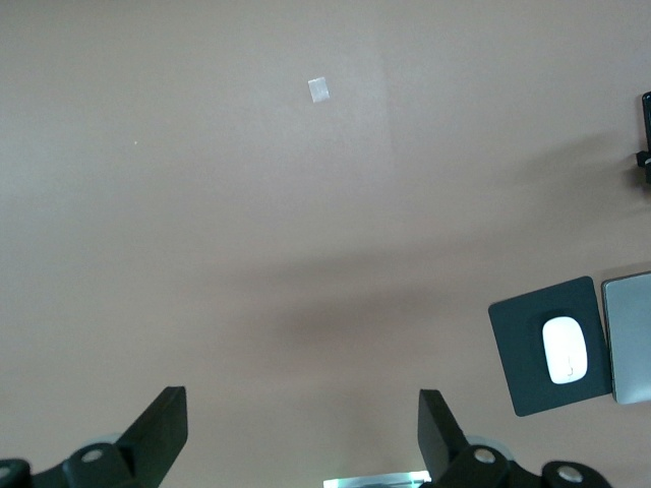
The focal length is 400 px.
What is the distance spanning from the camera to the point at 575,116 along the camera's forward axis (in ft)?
1.792

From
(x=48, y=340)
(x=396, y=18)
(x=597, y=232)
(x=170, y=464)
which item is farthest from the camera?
(x=48, y=340)

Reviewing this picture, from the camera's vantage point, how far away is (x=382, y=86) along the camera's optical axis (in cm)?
54.9

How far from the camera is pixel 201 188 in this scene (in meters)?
0.587

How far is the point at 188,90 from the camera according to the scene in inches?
22.01

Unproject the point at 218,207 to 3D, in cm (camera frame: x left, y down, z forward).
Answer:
(16.6, -6.1, 59.2)

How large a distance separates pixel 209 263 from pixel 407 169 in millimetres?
332

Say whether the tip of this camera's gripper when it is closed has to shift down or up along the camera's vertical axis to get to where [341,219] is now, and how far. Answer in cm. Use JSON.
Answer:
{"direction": "up", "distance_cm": 10.6}

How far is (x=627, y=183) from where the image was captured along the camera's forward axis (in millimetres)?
561

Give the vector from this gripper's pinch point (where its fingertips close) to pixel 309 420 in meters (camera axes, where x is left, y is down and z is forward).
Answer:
(0.021, 0.226, 0.494)

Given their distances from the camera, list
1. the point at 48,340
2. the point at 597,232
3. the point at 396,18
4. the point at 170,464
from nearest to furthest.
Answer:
1. the point at 170,464
2. the point at 396,18
3. the point at 597,232
4. the point at 48,340

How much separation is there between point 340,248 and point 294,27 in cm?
31.6

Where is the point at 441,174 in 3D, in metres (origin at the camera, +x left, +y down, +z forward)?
(-0.164, -0.107, 0.570)

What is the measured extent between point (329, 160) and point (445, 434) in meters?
0.493

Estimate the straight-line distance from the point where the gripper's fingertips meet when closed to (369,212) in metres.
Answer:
0.442

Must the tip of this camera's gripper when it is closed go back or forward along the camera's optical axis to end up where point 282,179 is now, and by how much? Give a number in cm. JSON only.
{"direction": "forward", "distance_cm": 41.6}

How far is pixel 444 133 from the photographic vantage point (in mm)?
558

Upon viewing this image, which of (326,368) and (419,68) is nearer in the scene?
(419,68)

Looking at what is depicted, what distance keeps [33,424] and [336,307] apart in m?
0.571

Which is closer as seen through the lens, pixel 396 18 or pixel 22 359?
pixel 396 18

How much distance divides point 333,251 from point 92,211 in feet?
1.229

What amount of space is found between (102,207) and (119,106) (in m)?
0.154

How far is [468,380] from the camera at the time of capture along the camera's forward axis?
0.633m

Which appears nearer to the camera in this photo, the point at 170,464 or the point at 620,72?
the point at 170,464

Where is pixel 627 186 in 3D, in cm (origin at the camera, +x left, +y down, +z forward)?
(-43.0, -8.9, 56.2)

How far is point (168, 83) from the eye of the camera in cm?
55.8

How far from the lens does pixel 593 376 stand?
0.621 metres
